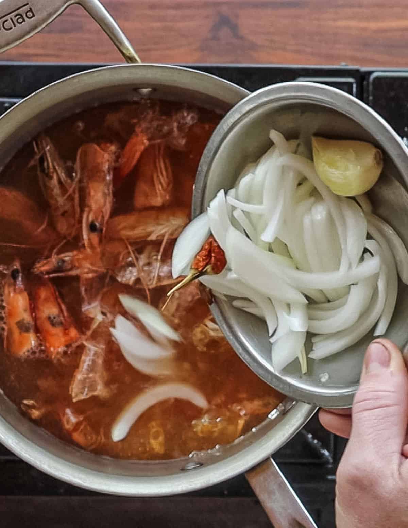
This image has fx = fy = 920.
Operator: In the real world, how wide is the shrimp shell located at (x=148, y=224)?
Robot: 16 millimeters
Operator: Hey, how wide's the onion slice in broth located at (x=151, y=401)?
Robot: About 9 millimeters, judging by the image.
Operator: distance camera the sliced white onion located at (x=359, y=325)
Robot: 436 millimeters.
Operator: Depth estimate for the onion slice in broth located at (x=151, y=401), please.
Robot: 491 millimeters from the camera.
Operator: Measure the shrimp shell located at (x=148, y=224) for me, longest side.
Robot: 44 millimeters.
